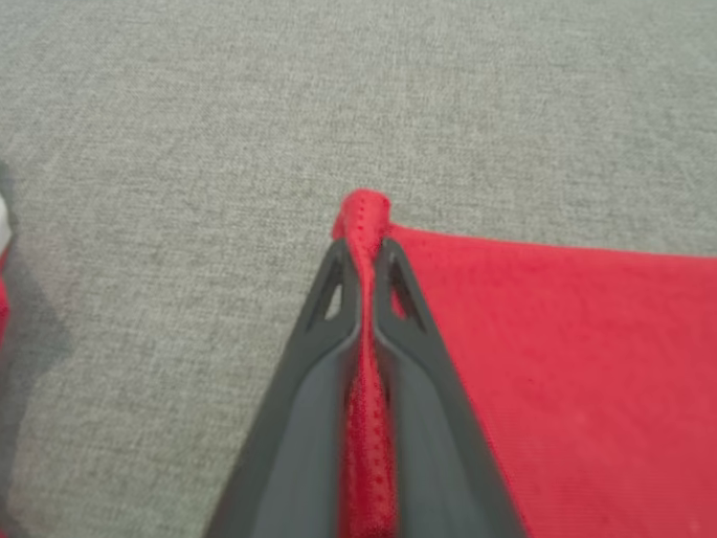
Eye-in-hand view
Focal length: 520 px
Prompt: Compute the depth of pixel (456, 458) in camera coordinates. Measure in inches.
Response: 2.5 inches

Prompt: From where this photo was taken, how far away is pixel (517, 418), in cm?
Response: 10.1 centimeters

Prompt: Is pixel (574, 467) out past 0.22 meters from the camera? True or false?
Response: False

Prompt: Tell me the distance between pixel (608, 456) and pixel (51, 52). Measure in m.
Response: 0.209 meters

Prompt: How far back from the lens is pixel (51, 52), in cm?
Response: 17.5 centimeters

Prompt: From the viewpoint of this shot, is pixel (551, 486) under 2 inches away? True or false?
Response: False

